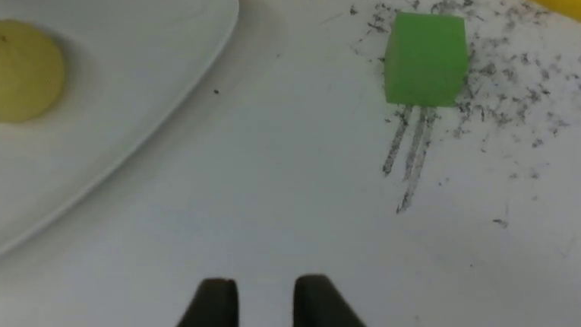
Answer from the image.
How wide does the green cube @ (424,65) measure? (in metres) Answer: 0.042 metres.
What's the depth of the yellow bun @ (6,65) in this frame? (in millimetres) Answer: 331 millimetres.
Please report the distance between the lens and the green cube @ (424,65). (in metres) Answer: 0.347 metres.
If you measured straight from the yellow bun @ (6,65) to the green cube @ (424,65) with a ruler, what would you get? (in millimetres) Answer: 206 millimetres.
